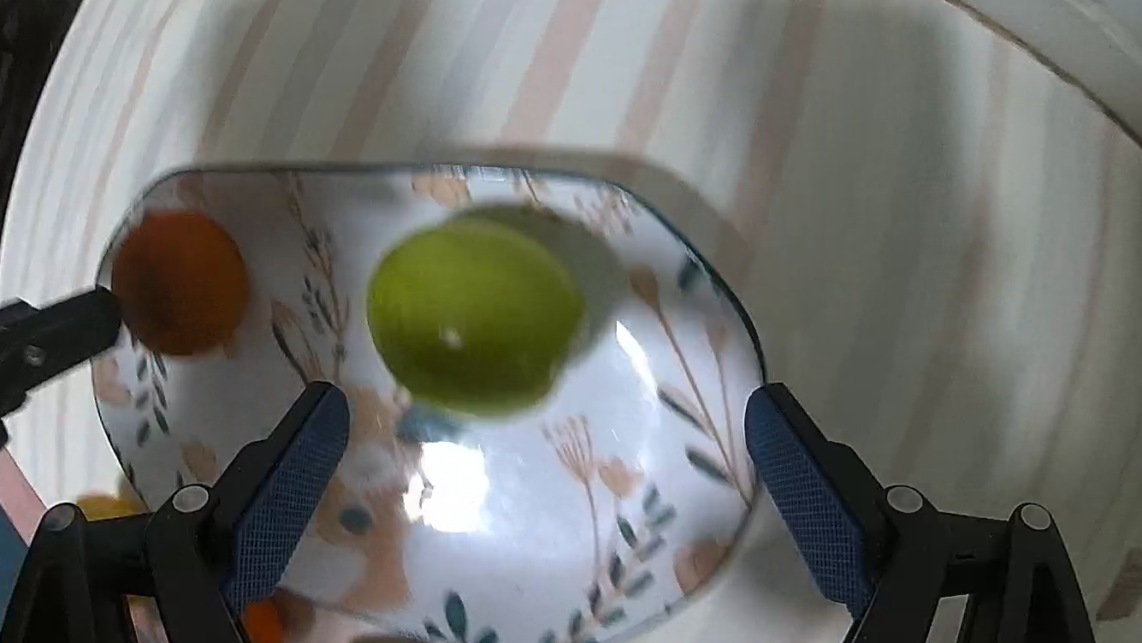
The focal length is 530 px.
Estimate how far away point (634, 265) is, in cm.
15.3
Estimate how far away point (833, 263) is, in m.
0.161
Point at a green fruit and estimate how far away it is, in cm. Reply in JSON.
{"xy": [474, 315], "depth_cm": 12.2}
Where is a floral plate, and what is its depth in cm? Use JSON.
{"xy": [550, 531], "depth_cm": 16.0}
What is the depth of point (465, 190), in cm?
15.6
